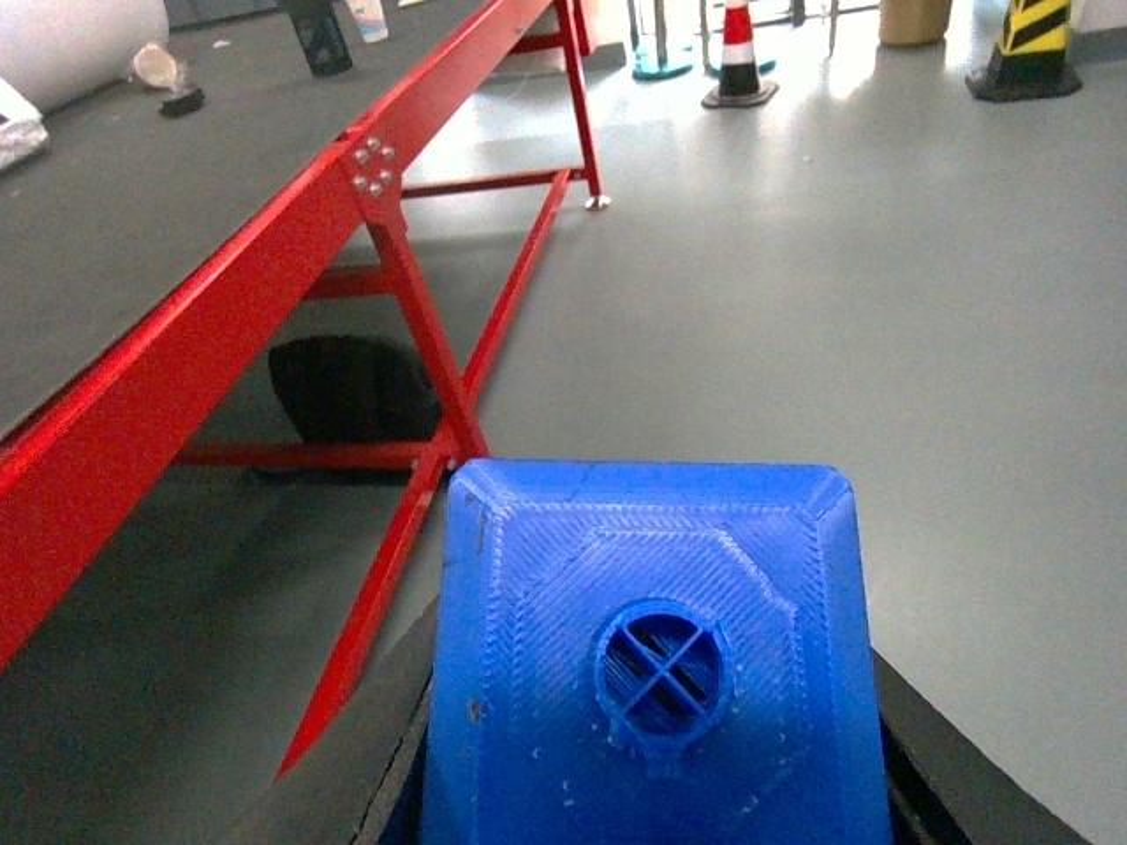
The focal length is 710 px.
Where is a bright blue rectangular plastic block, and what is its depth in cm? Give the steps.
Position in the image: (655, 664)
Edges: (437, 653), (869, 653)
Span in pixels = 869 - 437 = 432 px
True span ~ 4.2 cm
Distance from the camera = focal length * true span / span in pixels = 710 * 4.2 / 432 = 6.9 cm
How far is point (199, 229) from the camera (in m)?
0.840
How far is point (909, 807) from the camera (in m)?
0.065
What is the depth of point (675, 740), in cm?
6.4
